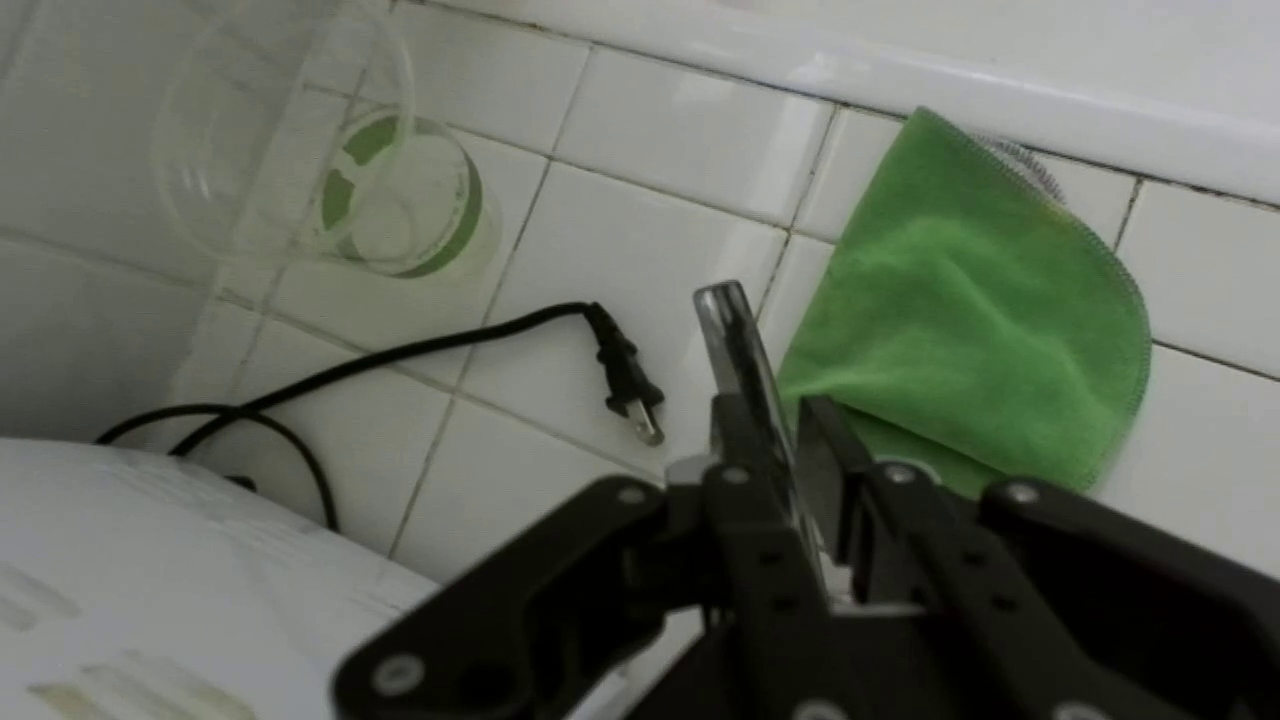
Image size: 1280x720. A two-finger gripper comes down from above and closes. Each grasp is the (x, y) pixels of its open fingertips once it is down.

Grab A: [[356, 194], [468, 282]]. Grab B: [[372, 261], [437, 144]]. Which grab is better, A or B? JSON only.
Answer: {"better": "A", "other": "too_narrow"}

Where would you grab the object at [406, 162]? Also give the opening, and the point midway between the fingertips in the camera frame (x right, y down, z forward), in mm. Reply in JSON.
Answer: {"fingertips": [[348, 291], [461, 113]], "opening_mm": 81, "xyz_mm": [-91, -61, 282]}

